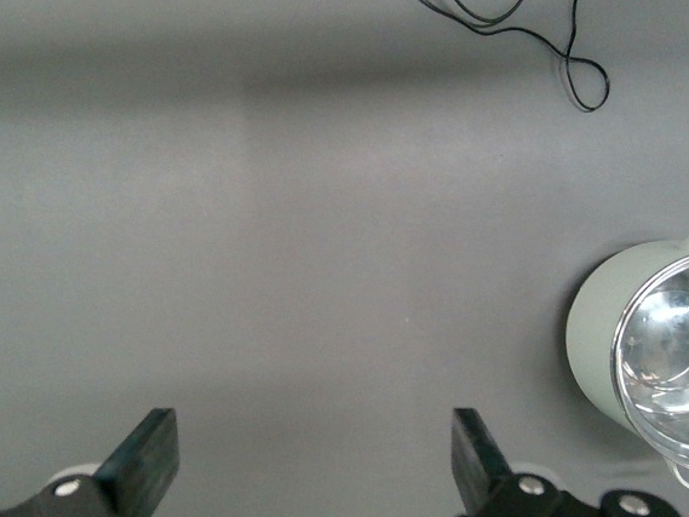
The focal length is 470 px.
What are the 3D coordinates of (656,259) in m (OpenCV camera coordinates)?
(0.354, 0.001, 0.533)

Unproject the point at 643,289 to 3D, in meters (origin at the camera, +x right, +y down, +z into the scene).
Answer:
(0.323, 0.034, 0.508)

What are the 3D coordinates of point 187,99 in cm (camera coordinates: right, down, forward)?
(-21.1, -21.3, 62.2)

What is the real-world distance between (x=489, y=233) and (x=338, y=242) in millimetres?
203

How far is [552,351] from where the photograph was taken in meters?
0.639

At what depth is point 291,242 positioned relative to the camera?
63.4 centimetres

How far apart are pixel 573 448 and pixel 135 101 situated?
2.511 ft

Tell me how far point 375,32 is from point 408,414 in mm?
517

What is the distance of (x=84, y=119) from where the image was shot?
627 millimetres

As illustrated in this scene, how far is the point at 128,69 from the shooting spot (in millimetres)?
621

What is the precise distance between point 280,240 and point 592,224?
0.418 m

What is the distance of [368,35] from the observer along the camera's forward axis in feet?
2.013

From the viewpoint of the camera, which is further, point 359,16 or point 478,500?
point 359,16

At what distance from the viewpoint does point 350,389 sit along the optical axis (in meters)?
0.647

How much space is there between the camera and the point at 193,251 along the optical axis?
637 millimetres

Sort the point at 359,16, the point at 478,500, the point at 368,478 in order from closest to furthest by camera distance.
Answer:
the point at 478,500 → the point at 359,16 → the point at 368,478

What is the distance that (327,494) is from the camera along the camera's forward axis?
659 millimetres

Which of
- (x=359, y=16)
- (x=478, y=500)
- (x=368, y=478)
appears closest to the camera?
(x=478, y=500)

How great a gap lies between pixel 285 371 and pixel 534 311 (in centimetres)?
34.9

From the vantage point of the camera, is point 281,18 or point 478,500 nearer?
point 478,500

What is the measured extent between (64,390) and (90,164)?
1.058 feet

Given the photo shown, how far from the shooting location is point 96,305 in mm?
645

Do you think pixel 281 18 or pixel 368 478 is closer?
pixel 281 18
